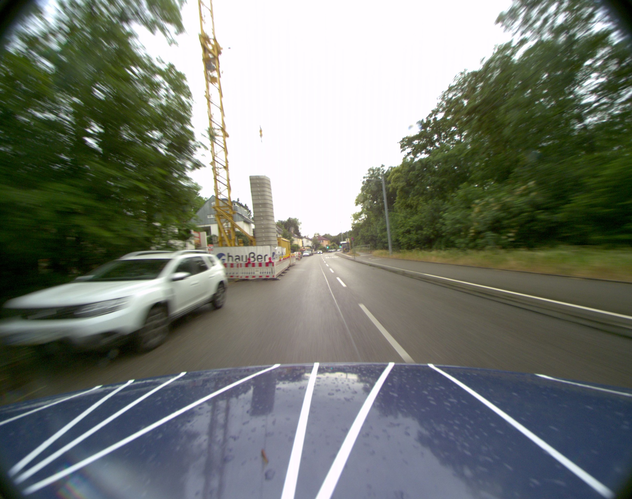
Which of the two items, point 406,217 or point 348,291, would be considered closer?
point 348,291

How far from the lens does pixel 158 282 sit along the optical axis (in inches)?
164

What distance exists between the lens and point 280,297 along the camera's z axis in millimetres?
8105

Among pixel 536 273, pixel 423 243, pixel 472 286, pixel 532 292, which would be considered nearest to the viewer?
pixel 532 292

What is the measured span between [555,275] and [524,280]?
0.83 m

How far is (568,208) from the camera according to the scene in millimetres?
8702

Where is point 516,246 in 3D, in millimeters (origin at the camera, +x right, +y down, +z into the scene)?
(9748, -267, 10869)

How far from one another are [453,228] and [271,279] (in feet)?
40.0

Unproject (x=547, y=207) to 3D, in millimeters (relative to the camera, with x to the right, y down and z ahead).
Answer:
(9923, -1902, 9558)

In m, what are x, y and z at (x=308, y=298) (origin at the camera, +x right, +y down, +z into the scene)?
(-0.30, 1.61, 7.75)

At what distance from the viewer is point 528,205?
10389mm

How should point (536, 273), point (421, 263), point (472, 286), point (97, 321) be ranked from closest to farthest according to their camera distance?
point (97, 321)
point (472, 286)
point (536, 273)
point (421, 263)

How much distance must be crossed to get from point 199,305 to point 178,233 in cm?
761

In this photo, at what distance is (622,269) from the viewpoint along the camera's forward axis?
19.4ft

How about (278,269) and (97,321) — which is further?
(278,269)

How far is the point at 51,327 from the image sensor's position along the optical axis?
2850 millimetres

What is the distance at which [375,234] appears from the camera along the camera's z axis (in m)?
34.6

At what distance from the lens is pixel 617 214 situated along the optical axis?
24.3 feet

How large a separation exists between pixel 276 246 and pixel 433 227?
505 inches

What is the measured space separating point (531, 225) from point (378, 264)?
949 cm

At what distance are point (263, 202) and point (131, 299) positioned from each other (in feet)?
39.7

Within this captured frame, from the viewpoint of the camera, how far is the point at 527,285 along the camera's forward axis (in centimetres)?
675

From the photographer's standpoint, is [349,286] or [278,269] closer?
[349,286]
